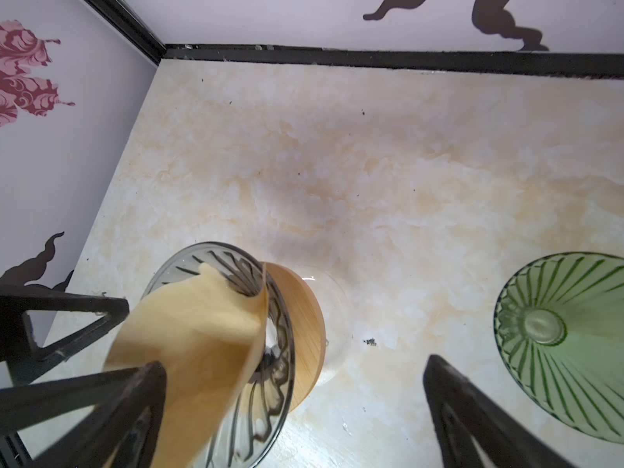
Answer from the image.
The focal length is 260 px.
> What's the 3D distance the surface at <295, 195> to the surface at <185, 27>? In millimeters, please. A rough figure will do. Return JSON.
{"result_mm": 394}
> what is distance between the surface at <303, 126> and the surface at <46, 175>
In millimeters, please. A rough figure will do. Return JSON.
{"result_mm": 486}
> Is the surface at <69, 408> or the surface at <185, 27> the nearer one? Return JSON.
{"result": "surface at <69, 408>"}
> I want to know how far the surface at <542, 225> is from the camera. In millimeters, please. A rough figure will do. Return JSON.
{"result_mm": 250}
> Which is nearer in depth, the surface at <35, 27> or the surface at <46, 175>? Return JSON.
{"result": "surface at <35, 27>"}
